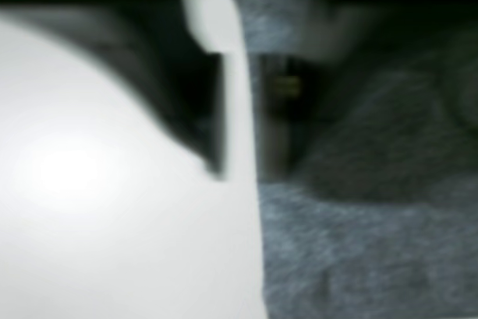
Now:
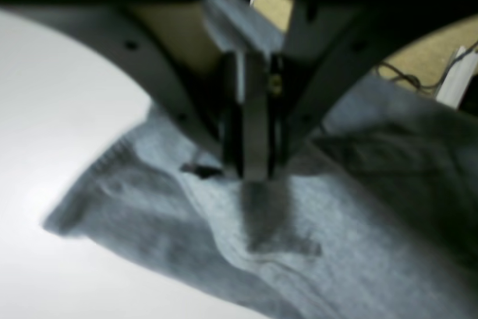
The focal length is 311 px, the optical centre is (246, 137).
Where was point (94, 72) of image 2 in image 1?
out of view
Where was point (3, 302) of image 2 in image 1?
[24, 65]
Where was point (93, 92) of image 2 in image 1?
out of view
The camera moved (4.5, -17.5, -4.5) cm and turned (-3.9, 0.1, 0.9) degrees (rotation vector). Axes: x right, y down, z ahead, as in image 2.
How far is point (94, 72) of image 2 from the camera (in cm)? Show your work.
In image 1: out of view, so can't triangulate
Depth ≈ 25.3 cm
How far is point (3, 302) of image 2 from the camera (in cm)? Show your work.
In image 1: (24, 65)
Lens distortion: small
Without the rotation = (24, 65) rotated by (3.9, -0.1, -0.9) degrees = (18, 46)
Parallax in y = 46 - 302 = -256 px
Pixels from centre = 46 - 137 = -91 px
Depth = (focal length · move down - pixels from centre · move ahead) / parallax = (311 · (-17.5) - (-91) · (-4.5)) / (-256) = (-5442.5 - 409.5) / (-256) = -5852 / (-256) = 22.9 cm
